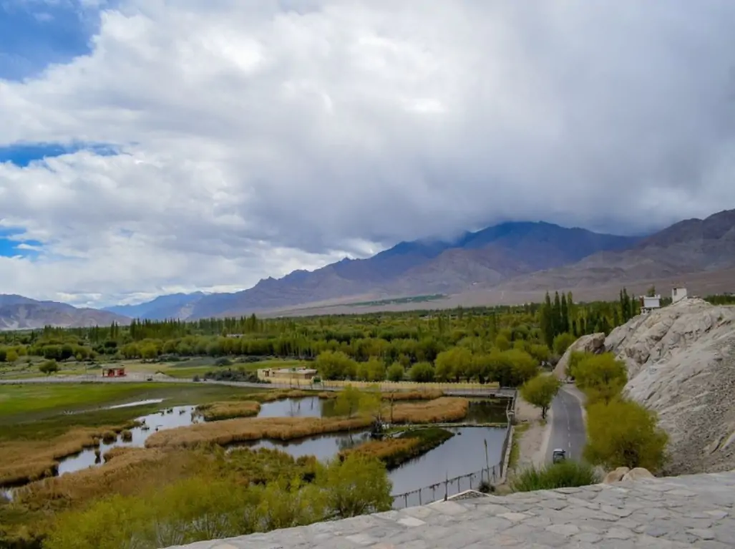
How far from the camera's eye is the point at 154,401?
74.0 meters

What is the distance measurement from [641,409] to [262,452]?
25.3 m

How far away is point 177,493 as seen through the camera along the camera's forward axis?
2156cm

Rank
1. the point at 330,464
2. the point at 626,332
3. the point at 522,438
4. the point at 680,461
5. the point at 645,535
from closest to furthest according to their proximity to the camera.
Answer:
the point at 645,535
the point at 680,461
the point at 330,464
the point at 522,438
the point at 626,332

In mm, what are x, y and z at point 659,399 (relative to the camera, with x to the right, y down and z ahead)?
(16472, 7025, 34469)

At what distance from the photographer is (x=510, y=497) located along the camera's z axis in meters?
9.74

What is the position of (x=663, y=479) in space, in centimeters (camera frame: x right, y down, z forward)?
(568, 393, 1172)

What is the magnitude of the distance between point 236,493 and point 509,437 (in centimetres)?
2727

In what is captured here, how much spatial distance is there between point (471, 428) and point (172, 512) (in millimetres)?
36820

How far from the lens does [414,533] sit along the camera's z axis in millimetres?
7977

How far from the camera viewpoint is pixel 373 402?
54.5 meters

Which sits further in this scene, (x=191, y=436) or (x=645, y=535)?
(x=191, y=436)

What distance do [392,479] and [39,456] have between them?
25.2m

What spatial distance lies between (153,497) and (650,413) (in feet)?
76.7

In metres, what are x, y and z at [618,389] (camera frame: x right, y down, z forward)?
(20.99, 9.57, 51.06)

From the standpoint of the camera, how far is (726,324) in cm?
4269

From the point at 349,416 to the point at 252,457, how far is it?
59.5ft

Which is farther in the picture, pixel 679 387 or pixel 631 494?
pixel 679 387

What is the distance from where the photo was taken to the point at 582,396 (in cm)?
6275

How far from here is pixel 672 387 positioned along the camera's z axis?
112 feet

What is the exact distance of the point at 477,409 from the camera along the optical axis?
208ft

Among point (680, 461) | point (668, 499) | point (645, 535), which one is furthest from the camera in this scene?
point (680, 461)

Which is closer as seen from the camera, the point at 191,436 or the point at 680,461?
the point at 680,461
